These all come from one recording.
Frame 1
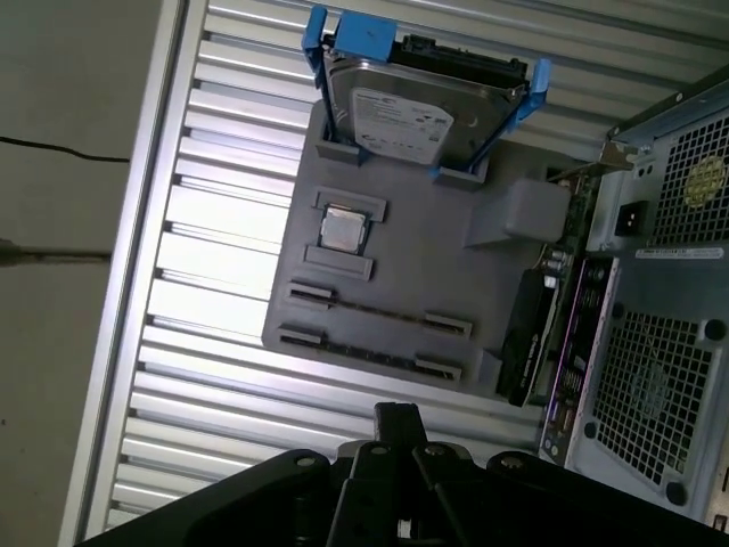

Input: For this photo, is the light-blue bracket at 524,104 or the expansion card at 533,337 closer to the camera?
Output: light-blue bracket
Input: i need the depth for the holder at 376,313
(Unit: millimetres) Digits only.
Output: 361
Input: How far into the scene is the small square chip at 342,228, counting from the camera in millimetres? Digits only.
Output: 353
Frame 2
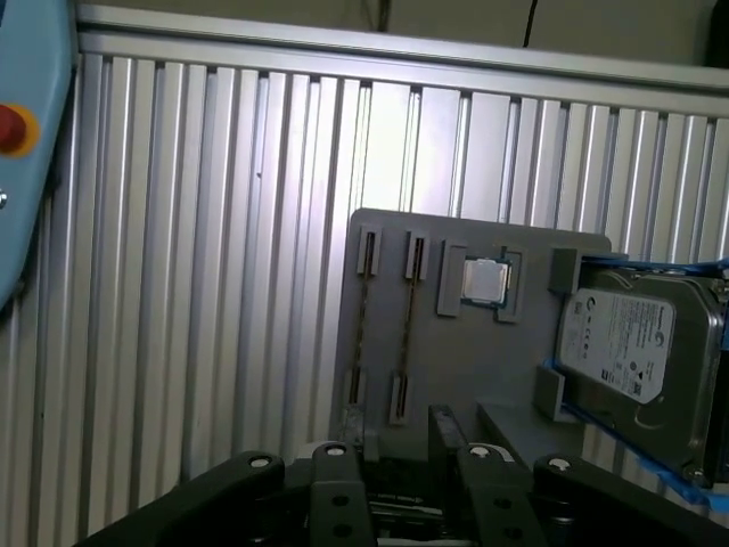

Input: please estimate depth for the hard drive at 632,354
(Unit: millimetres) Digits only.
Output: 262
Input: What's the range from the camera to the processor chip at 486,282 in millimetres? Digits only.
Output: 341
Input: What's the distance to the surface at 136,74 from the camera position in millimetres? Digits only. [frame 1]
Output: 1163
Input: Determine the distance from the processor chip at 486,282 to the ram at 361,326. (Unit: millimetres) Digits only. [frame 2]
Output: 101
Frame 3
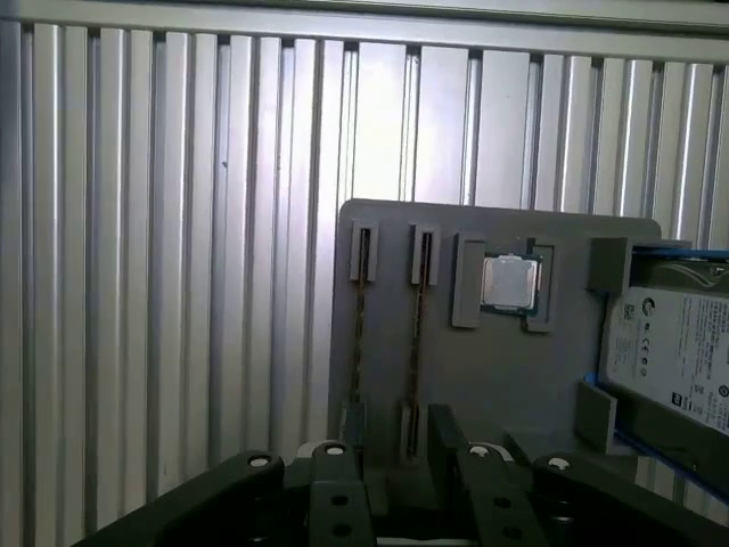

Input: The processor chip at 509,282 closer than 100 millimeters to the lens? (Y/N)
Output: N
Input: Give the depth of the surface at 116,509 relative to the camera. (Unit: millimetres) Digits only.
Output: 293
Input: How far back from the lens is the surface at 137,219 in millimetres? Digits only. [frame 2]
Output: 348
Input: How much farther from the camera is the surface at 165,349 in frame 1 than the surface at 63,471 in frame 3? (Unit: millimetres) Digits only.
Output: 81
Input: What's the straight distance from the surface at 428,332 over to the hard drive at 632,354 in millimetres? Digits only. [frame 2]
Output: 140
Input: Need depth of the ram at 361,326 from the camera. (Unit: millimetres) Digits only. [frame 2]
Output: 349
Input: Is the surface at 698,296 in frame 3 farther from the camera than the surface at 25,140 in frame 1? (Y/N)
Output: N
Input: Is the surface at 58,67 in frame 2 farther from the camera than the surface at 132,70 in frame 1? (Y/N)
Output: N
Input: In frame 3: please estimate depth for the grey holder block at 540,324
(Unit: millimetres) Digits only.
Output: 276
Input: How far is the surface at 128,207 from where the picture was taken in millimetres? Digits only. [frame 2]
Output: 347
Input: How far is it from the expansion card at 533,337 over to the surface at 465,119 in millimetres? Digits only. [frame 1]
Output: 144
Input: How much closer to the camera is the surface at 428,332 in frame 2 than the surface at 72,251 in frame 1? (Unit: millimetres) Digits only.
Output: 818
